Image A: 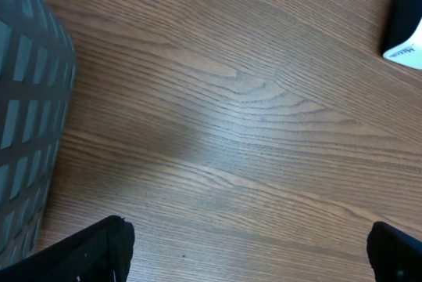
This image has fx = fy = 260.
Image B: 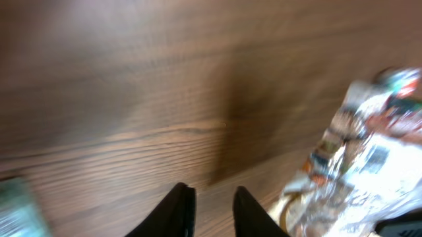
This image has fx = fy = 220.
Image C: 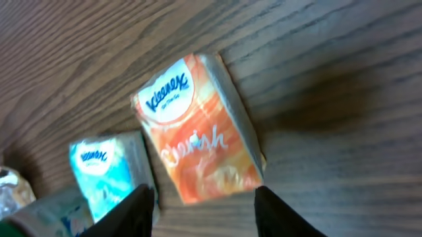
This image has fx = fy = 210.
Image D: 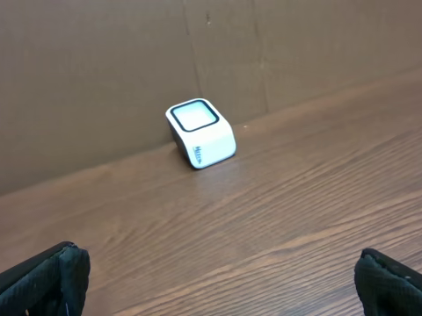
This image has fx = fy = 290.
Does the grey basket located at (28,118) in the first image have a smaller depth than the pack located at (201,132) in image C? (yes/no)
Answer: no
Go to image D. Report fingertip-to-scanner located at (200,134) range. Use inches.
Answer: 16 in
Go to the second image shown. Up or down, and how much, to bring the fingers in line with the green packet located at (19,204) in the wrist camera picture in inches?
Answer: down by 2 in
